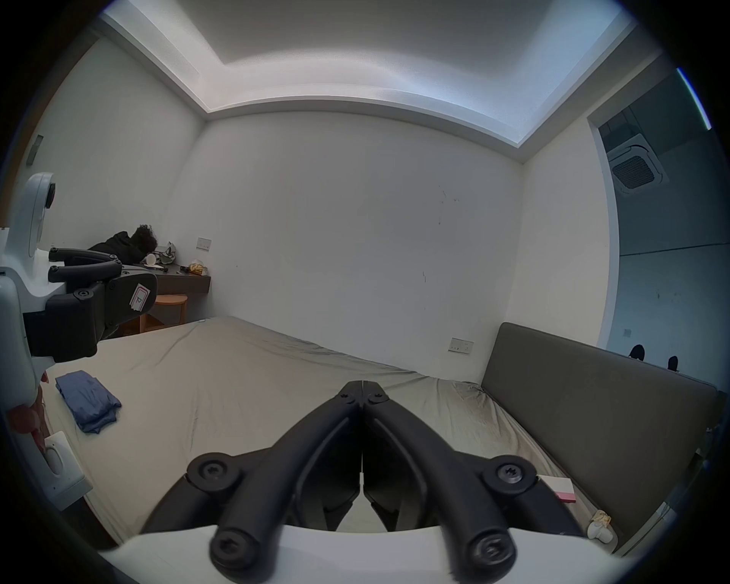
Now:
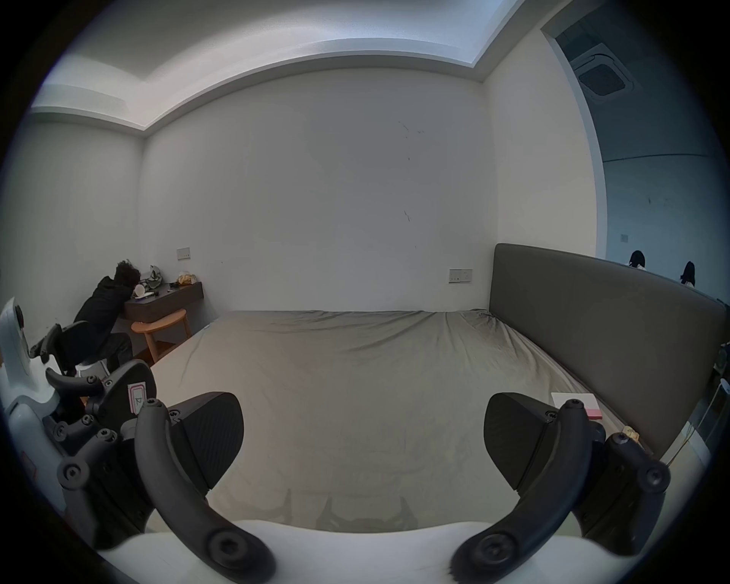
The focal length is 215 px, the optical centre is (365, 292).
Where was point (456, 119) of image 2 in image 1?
[491, 195]
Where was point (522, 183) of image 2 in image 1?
[540, 267]
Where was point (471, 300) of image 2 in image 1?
[466, 372]
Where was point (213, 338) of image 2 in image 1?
[204, 333]
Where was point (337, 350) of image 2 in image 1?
[323, 386]
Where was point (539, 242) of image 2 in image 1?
[544, 327]
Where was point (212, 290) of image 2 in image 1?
[219, 289]
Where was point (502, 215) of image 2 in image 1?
[514, 295]
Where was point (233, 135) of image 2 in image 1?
[287, 152]
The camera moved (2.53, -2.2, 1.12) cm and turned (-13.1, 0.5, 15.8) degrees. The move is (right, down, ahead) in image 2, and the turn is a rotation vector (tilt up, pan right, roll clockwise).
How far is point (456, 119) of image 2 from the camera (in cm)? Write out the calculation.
In image 1: (491, 195)
Lens distortion: too large to triangulate
Depth ~ 112.5 cm
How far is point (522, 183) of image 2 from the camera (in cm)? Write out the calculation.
In image 1: (540, 267)
Lens distortion: too large to triangulate
Depth ~ 97.2 cm
